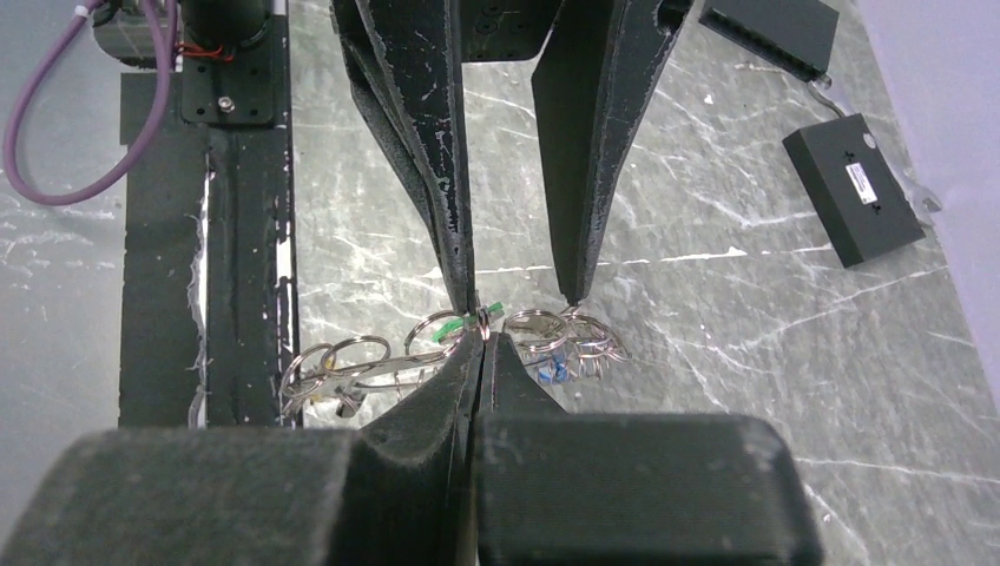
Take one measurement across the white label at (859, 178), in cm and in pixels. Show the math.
Physical size ~ 4.8 cm
Edge pixels: (852, 164), (871, 203)
Size in pixels = sqrt((871 - 852)**2 + (203 - 164)**2) = 43 px
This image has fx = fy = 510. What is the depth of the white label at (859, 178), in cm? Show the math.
Distance from the camera = focal length * physical size / size in pixels = 510 * 4.8 / 43 = 56.9 cm
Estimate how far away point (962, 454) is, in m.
0.525
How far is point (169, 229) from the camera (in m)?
0.395
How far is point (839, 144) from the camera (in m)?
0.562
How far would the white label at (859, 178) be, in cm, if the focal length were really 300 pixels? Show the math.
Distance from the camera = focal length * physical size / size in pixels = 300 * 4.8 / 43 = 33.5 cm
